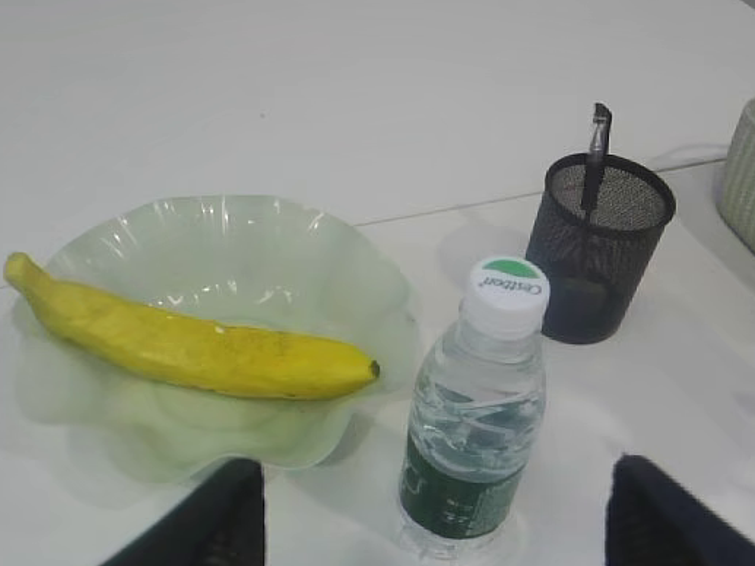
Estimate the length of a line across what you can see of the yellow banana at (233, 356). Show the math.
Actual size ~ 17.8 cm
Edge pixels: (26, 299), (355, 390)
Apparent size = sqrt((355 - 26)**2 + (390 - 299)**2) = 341 px
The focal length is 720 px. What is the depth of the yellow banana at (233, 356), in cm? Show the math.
Distance from the camera = focal length * actual size / apparent size = 720 * 17.8 / 341 = 37.6 cm
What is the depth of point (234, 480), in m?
0.107
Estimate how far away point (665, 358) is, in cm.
50.9
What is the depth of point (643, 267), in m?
0.471
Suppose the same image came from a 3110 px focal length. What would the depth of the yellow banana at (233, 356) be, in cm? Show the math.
Distance from the camera = focal length * actual size / apparent size = 3110 * 17.8 / 341 = 162.3 cm
